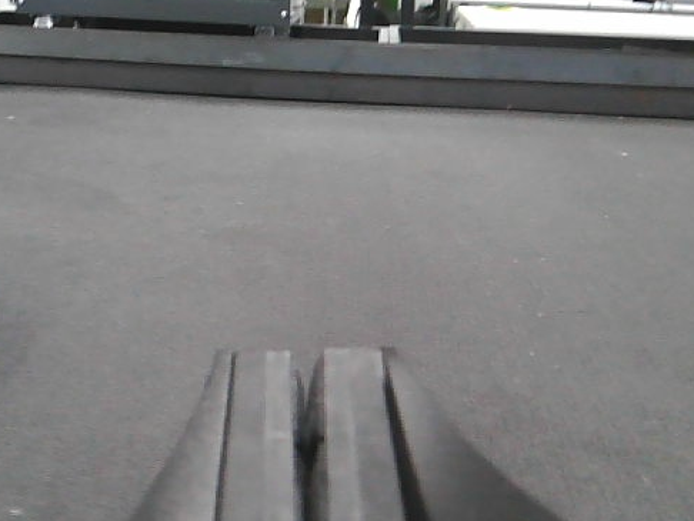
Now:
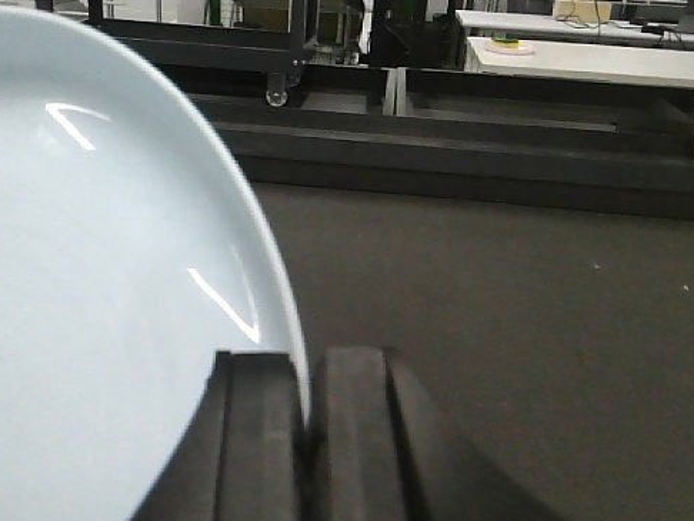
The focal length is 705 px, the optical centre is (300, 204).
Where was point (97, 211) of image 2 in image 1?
out of view
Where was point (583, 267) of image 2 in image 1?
[609, 155]
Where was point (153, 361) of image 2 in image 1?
out of view
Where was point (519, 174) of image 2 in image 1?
[531, 78]
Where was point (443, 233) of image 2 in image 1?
[454, 132]
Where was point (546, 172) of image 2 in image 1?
[560, 73]
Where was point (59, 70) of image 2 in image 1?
out of view
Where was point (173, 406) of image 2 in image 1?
out of view
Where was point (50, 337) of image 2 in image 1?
out of view
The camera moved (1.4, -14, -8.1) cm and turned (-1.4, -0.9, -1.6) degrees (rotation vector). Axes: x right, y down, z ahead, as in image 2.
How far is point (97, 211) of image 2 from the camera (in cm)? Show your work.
Same point in image 1: out of view, so can't triangulate
Depth: about 16.3 cm
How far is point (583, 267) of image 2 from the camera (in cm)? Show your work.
Same point in image 1: (609, 155)
Lens distortion: small
Corrected for the turn = (609, 155) rotated by (1.4, 0.9, 1.6) degrees = (624, 146)
Shift in y = 146 - 267 = -121 px
Pixels from centre = 146 - 204 = -58 px
Depth = (focal length * move down - pixels from centre * move ahead) / shift = (705 * (-14) - (-58) * (-8.1)) / (-121) = (-9870 - 469.8) / (-121) = -10339.8 / (-121) = 85.5 cm
